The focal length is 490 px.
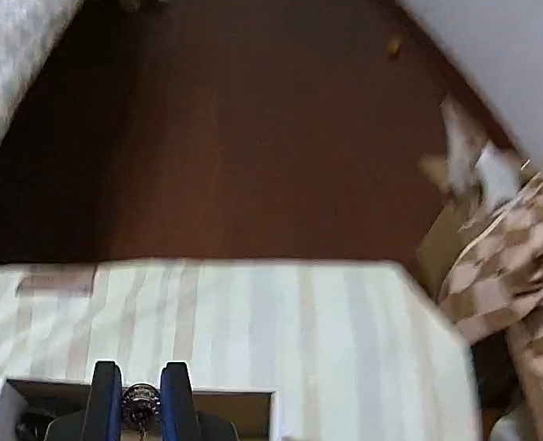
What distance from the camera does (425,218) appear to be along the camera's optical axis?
1067 mm

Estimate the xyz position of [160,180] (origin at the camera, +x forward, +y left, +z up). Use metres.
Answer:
(1.187, 0.274, 0.101)

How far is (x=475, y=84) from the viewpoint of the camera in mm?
1290

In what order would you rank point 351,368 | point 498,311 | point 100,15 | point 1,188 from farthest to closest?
point 100,15
point 1,188
point 498,311
point 351,368

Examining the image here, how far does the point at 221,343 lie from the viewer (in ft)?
1.18

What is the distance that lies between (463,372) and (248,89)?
1.26 m

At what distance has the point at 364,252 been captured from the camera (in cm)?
100.8

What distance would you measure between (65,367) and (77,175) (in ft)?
3.21

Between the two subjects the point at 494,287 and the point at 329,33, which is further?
the point at 329,33

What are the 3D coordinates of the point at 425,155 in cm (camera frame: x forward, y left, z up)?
(121.2, -40.7, 16.6)

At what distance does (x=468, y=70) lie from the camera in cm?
131.2

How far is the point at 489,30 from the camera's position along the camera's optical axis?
3.681 ft

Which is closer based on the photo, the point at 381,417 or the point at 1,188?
the point at 381,417

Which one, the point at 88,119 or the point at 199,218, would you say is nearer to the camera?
the point at 199,218

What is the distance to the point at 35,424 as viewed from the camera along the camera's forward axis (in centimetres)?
27.3

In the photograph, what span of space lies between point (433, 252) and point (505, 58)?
2.014ft

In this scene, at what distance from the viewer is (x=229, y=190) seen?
115.3 centimetres

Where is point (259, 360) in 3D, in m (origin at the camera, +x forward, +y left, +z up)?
(0.350, 0.006, -0.102)

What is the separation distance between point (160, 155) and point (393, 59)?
860mm

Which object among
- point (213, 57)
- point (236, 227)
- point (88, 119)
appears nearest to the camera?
point (236, 227)

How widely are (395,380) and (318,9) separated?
1.83 metres

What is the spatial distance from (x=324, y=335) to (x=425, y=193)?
845 mm

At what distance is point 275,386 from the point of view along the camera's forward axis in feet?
1.10
